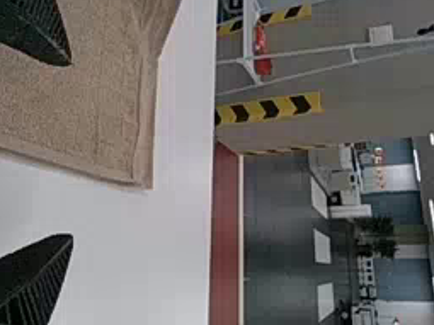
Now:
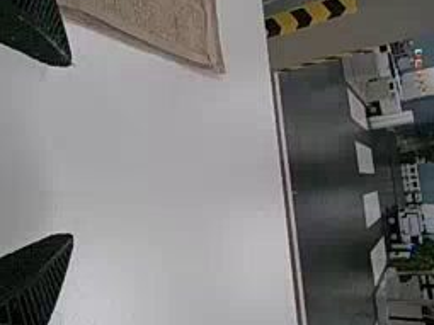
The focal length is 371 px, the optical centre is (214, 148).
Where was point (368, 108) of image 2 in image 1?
[329, 197]
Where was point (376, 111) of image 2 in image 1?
[337, 201]
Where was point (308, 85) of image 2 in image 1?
[273, 170]
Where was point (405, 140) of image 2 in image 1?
[363, 232]
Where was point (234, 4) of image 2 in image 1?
[178, 112]
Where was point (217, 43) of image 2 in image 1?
[147, 156]
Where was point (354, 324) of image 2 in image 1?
out of view
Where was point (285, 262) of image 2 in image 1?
out of view
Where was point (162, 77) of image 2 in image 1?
[66, 198]
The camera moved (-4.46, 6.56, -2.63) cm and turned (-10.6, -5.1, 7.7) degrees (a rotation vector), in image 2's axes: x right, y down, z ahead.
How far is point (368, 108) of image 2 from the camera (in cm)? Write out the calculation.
In image 1: (329, 197)
Lens distortion: small
With the camera's turn undone = (329, 197) rotated by (10.6, 5.1, -7.7) degrees = (367, 110)
Shift in y = 110 - 108 = 2 px, too small to triangulate
Depth ≈ 854.1 cm
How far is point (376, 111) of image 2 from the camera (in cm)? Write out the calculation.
In image 1: (337, 201)
Lens distortion: small
With the camera's turn undone = (337, 201) rotated by (10.6, 5.1, -7.7) degrees = (376, 113)
Shift in y = 113 - 111 = 2 px, too small to triangulate
Depth ≈ 851.8 cm
